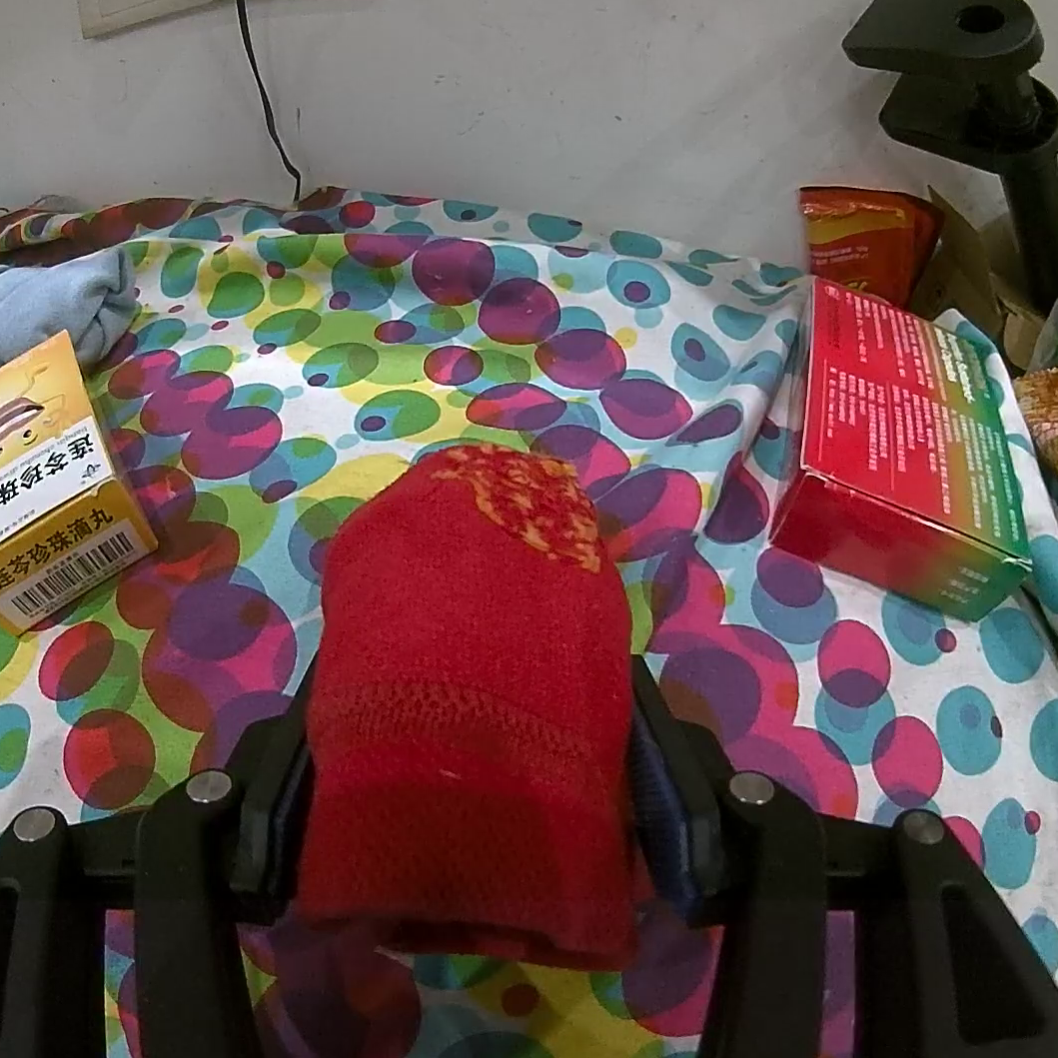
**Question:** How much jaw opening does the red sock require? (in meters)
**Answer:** 0.049

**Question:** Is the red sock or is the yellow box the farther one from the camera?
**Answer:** yellow box

